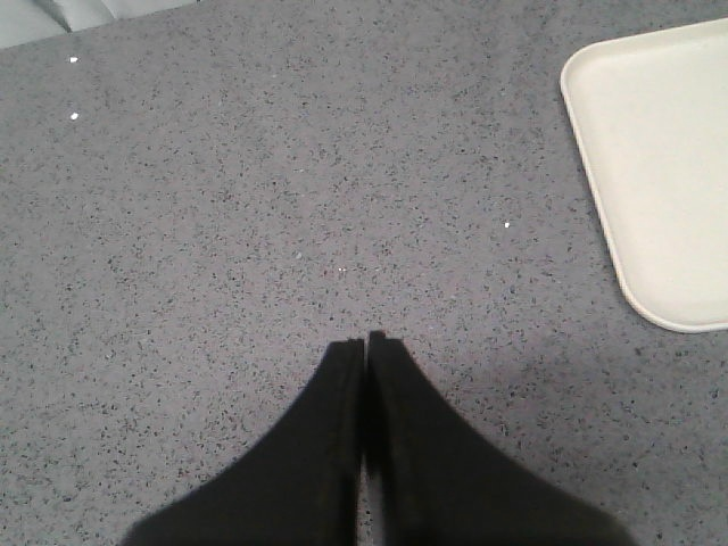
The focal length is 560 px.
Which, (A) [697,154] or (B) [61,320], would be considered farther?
(B) [61,320]

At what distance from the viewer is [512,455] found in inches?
12.07

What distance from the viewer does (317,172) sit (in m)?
0.42

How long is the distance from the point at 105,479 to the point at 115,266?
151 mm

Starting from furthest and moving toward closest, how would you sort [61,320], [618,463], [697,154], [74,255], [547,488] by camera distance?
[74,255] > [61,320] > [697,154] > [618,463] > [547,488]

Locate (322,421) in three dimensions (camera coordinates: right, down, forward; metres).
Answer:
(-0.006, 0.026, 0.085)

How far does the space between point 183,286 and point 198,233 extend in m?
0.04

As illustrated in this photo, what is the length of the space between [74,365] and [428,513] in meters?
0.39

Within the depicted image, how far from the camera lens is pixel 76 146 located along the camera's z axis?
492 mm

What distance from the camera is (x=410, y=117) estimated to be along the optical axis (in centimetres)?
43.2

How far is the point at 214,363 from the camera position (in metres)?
0.37

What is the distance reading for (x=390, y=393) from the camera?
0.10m

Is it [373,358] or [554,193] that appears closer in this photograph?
[373,358]

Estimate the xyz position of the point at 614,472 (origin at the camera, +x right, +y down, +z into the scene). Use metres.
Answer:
(0.130, 0.117, 0.293)

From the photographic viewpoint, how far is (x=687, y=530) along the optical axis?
275 millimetres

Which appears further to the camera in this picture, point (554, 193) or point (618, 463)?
point (554, 193)

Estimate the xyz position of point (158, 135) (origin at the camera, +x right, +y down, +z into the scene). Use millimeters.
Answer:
(-176, -95, 478)

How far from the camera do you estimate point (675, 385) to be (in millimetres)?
306

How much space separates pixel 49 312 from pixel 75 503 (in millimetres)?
141

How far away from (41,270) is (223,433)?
8.26 inches

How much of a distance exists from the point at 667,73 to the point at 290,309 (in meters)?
0.31

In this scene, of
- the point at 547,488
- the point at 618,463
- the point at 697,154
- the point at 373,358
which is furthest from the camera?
the point at 697,154

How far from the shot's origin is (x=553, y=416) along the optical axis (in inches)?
12.25
